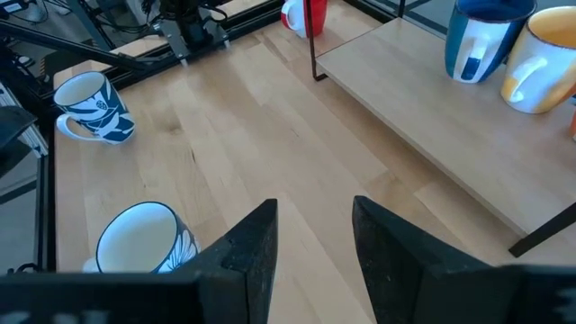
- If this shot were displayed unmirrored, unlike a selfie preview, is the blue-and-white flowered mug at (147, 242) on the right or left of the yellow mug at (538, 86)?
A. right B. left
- B. left
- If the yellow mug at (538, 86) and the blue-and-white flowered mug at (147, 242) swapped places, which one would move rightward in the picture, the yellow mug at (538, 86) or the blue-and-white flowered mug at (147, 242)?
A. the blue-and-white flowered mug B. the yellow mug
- A. the blue-and-white flowered mug
